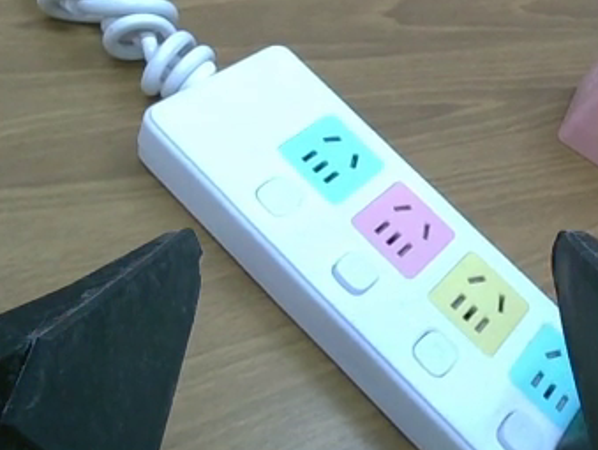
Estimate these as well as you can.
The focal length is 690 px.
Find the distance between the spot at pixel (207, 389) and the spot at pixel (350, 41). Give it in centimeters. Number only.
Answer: 20.1
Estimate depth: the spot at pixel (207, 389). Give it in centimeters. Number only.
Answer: 25.7
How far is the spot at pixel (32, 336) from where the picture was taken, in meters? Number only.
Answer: 0.096
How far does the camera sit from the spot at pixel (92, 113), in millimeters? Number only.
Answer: 303
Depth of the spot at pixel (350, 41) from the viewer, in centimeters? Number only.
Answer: 36.8
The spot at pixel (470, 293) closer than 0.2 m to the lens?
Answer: No.
